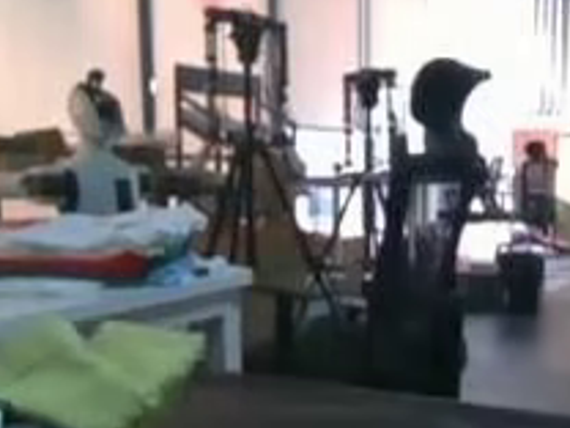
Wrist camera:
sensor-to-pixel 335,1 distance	22.3ft
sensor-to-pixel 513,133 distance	23.7ft
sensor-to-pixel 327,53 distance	22.1ft
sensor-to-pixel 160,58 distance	17.8ft
